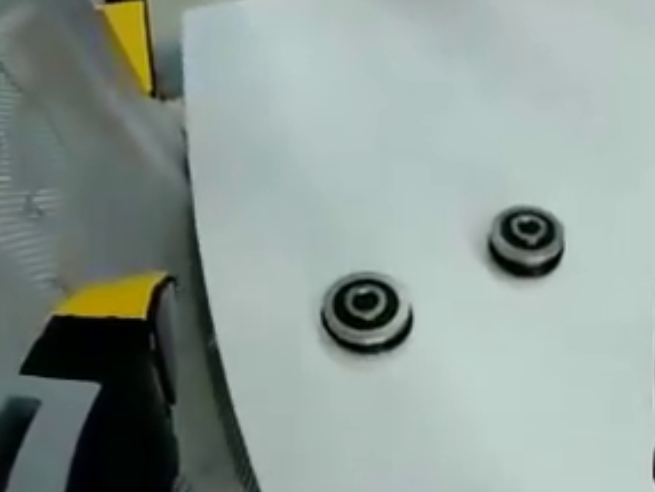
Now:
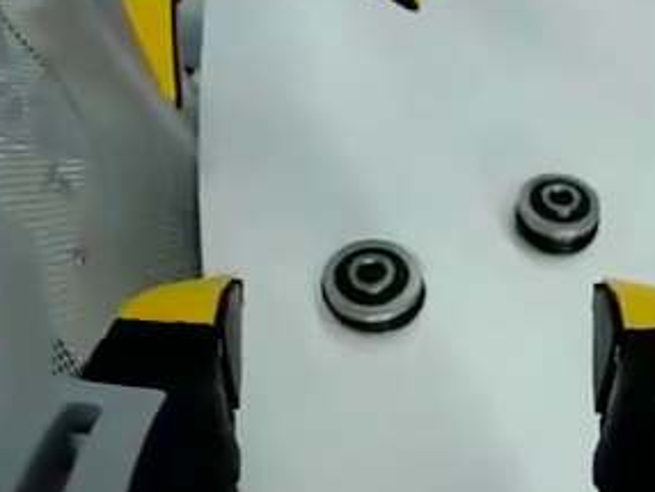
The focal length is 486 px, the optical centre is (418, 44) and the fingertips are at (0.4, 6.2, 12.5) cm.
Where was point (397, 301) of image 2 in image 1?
[389, 326]
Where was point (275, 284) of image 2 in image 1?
[275, 313]
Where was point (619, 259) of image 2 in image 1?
[583, 279]
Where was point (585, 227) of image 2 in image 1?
[551, 253]
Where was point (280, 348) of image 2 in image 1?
[283, 369]
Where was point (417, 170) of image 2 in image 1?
[396, 203]
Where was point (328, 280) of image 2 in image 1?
[327, 308]
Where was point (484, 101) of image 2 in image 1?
[454, 135]
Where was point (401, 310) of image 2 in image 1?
[393, 333]
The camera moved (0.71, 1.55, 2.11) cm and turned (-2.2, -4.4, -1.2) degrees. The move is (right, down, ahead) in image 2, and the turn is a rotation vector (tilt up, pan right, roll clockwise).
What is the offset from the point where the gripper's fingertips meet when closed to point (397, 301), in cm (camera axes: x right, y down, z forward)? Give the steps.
Same point in image 1: (389, 326)
Lens distortion: too large to triangulate
Depth by eye ≈ 17.5 cm
Right of the camera ≈ -0.8 cm
Down from the camera ≈ 10.3 cm
From the fingertips = (right, down, depth) - fingertips = (-0.8, 10.3, 17.5) - (0.4, 6.2, 12.5) = (-1.2, 4.1, 5.0) cm
Between the fingers? no
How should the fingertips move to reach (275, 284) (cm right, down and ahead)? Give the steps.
Same point in image 1: (275, 313)
Lens distortion: too large to triangulate
Depth by eye ≈ 19.8 cm
Right of the camera ≈ -6.6 cm
Down from the camera ≈ 11.1 cm
From the fingertips = (right, down, depth) - fingertips = (-6.6, 11.1, 19.8) - (0.4, 6.2, 12.5) = (-7.0, 4.9, 7.3) cm
Between the fingers? no
